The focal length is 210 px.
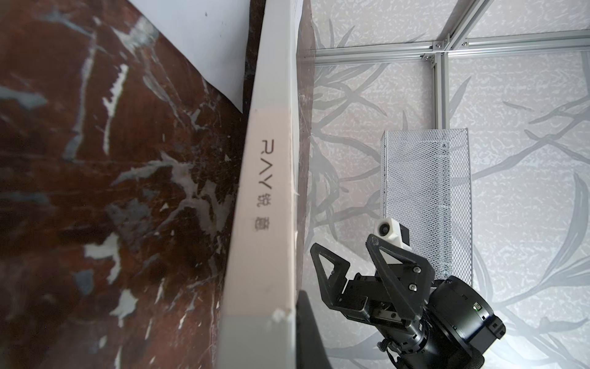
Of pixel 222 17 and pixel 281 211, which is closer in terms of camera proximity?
pixel 281 211

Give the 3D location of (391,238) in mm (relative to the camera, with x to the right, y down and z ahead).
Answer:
(143, 76, 305)

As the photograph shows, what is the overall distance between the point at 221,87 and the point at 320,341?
136 mm

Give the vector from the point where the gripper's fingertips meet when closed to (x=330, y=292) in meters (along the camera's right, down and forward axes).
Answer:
(0.052, 0.094, 0.198)

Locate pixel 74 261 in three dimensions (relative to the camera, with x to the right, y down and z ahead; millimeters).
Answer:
(-66, 22, 62)

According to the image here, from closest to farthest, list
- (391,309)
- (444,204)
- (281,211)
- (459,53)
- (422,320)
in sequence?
(281,211)
(391,309)
(422,320)
(444,204)
(459,53)

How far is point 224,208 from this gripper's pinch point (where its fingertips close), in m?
0.079

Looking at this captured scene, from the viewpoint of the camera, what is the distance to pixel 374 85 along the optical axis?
2.101ft

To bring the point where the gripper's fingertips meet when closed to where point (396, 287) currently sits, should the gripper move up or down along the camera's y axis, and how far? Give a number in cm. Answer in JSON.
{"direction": "down", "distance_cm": 4.6}

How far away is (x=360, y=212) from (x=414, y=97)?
1.172 ft

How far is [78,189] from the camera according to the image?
6.2cm

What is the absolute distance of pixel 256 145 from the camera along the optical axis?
0.085 m

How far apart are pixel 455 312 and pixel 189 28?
14.84 inches

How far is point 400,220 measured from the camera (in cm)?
57.2

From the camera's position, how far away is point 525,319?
50.9cm

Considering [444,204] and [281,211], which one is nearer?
[281,211]

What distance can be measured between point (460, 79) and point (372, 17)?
0.307 m

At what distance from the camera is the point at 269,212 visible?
70 millimetres

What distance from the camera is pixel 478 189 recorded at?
1.844 ft

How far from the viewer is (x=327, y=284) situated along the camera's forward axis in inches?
11.54

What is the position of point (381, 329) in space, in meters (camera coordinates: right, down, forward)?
(0.107, 0.169, 0.254)

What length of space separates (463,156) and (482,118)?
0.516 ft

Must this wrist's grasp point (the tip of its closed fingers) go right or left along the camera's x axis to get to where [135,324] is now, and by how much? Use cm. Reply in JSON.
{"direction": "left", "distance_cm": 6.3}

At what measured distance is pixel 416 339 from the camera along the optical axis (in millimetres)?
250

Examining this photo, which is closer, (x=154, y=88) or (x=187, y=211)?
(x=154, y=88)

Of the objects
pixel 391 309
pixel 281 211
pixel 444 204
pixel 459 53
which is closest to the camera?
pixel 281 211

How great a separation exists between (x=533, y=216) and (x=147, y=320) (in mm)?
812
